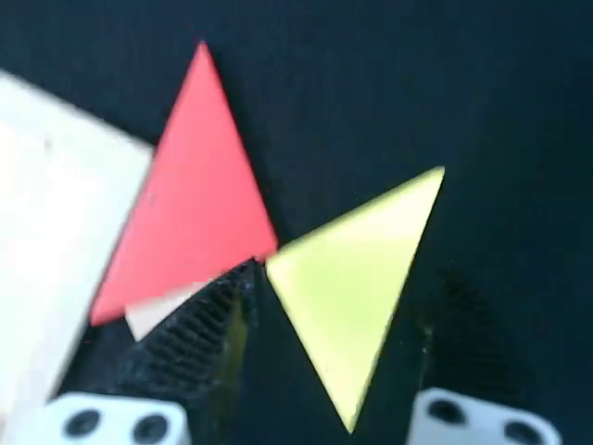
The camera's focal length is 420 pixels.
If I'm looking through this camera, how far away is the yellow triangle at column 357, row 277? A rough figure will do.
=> about 6 inches
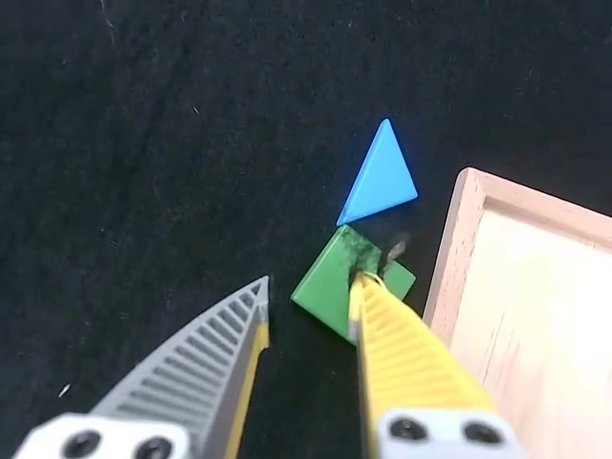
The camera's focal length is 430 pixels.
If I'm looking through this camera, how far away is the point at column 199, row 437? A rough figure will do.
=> about 3 inches
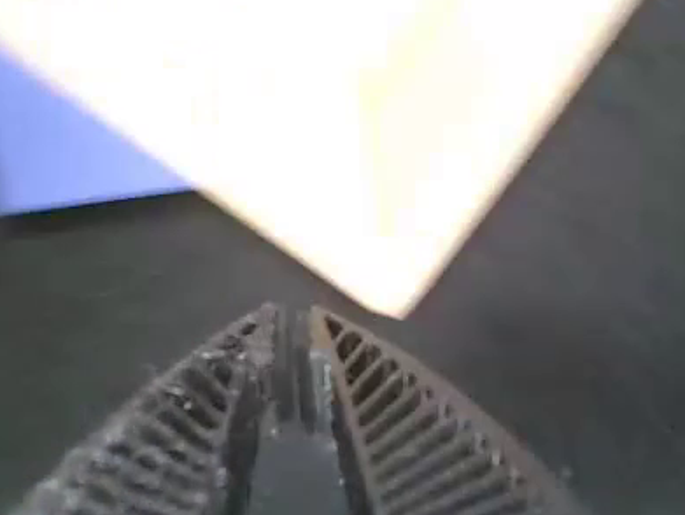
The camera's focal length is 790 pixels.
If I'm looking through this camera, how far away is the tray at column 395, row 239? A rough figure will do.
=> about 8 inches
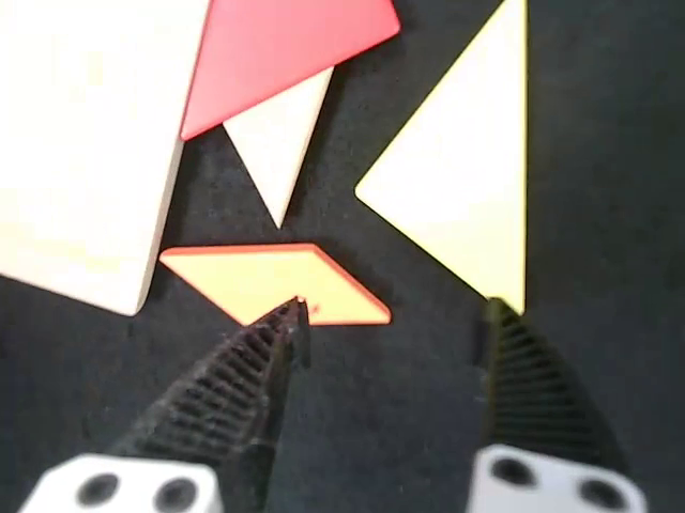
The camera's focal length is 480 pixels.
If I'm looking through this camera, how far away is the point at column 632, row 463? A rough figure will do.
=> about 7 inches
